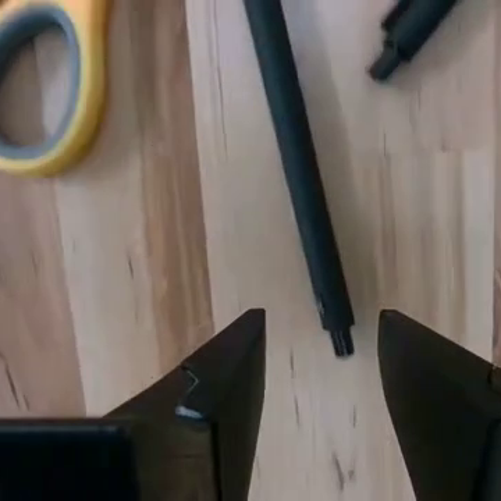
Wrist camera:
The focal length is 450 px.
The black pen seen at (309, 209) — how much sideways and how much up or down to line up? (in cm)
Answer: Left 0.5 cm; up 2.3 cm
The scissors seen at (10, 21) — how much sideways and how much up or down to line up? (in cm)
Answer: Left 8.5 cm; up 7.3 cm
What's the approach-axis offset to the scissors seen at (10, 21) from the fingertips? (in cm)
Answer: About 3.7 cm
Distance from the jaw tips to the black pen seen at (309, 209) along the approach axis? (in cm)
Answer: About 3.0 cm
